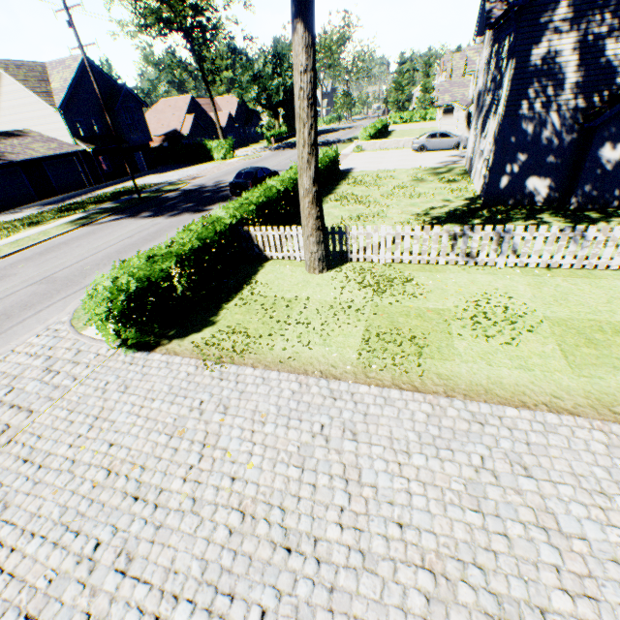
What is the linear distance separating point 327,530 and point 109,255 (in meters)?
14.7

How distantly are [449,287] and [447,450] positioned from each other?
5.21 metres

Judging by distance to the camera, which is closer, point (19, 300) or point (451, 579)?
point (451, 579)

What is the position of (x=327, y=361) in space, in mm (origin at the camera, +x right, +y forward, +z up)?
(392, 6781, -1134)

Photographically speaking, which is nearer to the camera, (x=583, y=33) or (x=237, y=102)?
(x=583, y=33)

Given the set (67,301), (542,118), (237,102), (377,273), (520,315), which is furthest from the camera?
(237,102)

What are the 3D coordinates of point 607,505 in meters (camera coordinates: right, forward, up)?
(3.85, 4.00, -2.52)

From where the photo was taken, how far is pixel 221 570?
152 inches

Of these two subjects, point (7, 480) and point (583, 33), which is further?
point (583, 33)

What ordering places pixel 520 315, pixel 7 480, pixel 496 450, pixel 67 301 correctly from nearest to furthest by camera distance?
pixel 496 450, pixel 7 480, pixel 520 315, pixel 67 301

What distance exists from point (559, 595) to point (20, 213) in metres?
35.1

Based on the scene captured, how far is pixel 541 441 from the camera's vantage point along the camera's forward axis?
15.7 feet

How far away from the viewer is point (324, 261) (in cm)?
1012

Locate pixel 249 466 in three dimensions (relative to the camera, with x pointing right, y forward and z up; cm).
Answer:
(-97, 495, -250)

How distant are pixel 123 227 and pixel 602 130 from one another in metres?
22.5

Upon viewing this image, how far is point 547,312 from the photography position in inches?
291

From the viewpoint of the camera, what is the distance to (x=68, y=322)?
9227mm

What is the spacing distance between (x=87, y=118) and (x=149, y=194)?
51.4ft

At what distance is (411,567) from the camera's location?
12.1 ft

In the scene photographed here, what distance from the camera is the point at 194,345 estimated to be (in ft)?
25.6

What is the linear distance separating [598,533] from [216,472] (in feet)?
16.8

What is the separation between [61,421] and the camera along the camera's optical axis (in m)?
6.15

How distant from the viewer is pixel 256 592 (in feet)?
12.0
